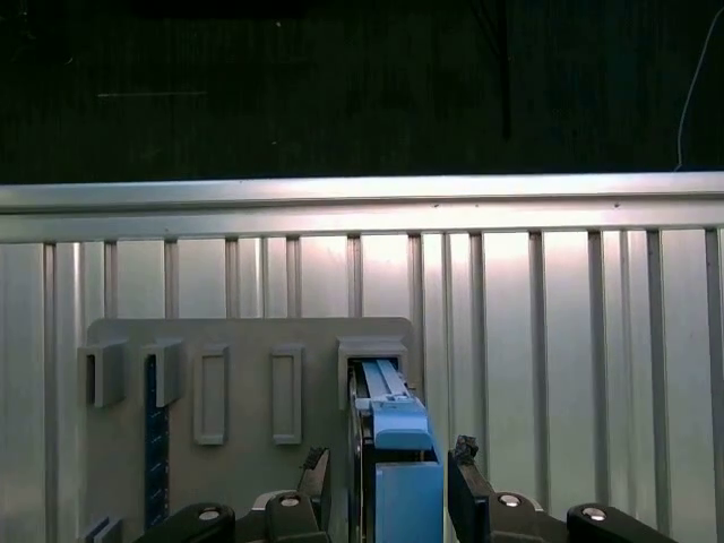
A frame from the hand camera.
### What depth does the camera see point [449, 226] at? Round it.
29 centimeters.

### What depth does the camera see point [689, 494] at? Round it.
29 centimeters.

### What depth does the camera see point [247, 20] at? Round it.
111 centimeters.

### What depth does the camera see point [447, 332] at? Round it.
29 centimeters.

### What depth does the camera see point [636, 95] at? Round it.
113 centimeters.

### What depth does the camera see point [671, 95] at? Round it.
114 centimeters.

